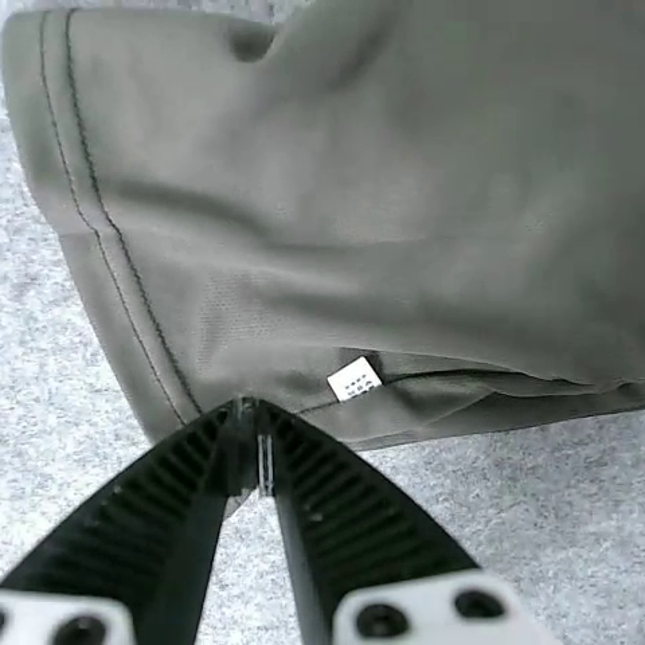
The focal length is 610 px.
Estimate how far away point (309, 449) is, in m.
0.110
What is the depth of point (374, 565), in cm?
8.4
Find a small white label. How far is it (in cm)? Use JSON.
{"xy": [354, 379], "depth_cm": 20.2}
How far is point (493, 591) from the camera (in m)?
0.075
